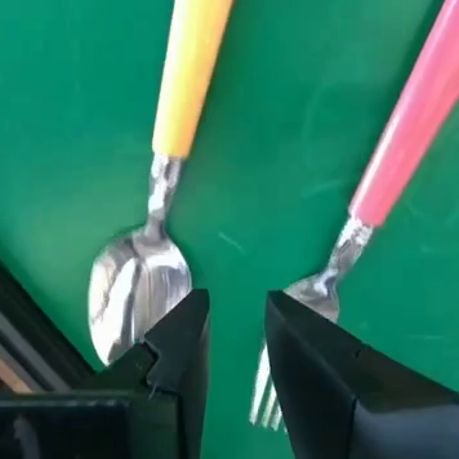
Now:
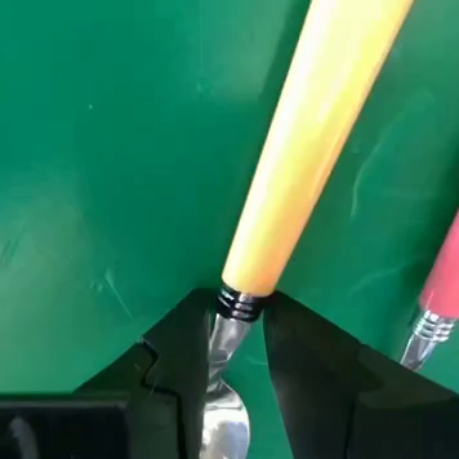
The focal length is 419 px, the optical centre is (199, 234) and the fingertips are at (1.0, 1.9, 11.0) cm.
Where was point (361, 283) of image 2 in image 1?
[312, 190]
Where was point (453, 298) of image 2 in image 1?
[372, 211]
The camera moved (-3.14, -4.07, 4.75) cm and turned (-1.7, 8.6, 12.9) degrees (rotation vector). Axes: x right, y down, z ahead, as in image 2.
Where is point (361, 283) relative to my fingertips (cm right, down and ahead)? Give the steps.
In image 1: (312, 190)
Lens distortion: small
With the camera's turn undone = (312, 190) rotated by (1.7, -8.6, -12.9) degrees = (234, 162)
Parallax in x = 234 - 361 = -127 px
Pixels from centre = 234 - 199 = 35 px
Depth = (focal length * move right - pixels from centre * move ahead) / parallax = (419 * (-3.14) - 35 * 4.75) / (-127) = (-1315.66 - 166.25) / (-127) = -1481.91 / (-127) = 11.7 cm
Right of the camera = (x - centre x) * depth / focal length = (361 - 199) * 11.7 / 419 = 4.5 cm
Down from the camera = (y - centre y) * depth / focal length = (283 - 234) * 11.7 / 419 = 1.4 cm
Offset = (right, down, depth) - fingertips = (4.5, 1.4, 11.7) - (1.0, 1.9, 11.0) = (3.5, -0.5, 0.7) cm
Between the fingers? maybe
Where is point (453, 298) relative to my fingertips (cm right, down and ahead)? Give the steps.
In image 1: (372, 211)
Lens distortion: small
With the camera's turn undone = (372, 211) rotated by (1.7, -8.6, -12.9) degrees = (293, 170)
Parallax in x = 293 - 453 = -160 px
Pixels from centre = 293 - 199 = 94 px
Depth = (focal length * move right - pixels from centre * move ahead) / parallax = (419 * (-3.14) - 94 * 4.75) / (-160) = (-1315.66 - 446.5) / (-160) = -1762.16 / (-160) = 11.0 cm
Right of the camera = (x - centre x) * depth / focal length = (453 - 199) * 11.0 / 419 = 6.7 cm
Down from the camera = (y - centre y) * depth / focal length = (298 - 234) * 11.0 / 419 = 1.7 cm
Offset = (right, down, depth) - fingertips = (6.7, 1.7, 11.0) - (1.0, 1.9, 11.0) = (5.7, -0.2, 0.0) cm
Between the fingers? no
